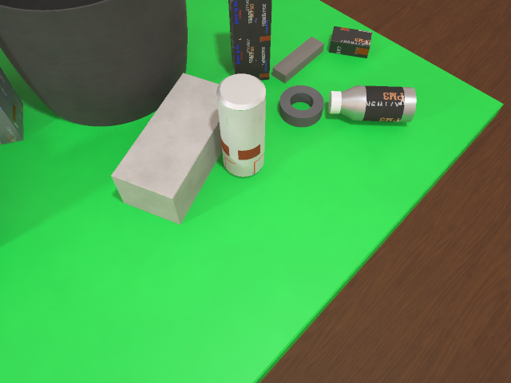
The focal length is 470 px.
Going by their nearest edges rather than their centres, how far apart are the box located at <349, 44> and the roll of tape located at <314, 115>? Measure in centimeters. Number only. 9.7
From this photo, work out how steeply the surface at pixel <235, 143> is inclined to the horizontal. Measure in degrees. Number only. 90
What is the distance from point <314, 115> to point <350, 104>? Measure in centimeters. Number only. 4.9
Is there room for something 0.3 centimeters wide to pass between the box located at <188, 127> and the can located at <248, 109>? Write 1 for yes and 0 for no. 1
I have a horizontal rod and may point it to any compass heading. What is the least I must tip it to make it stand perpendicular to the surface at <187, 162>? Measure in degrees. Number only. 90
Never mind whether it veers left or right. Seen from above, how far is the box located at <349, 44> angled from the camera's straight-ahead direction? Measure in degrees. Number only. 77
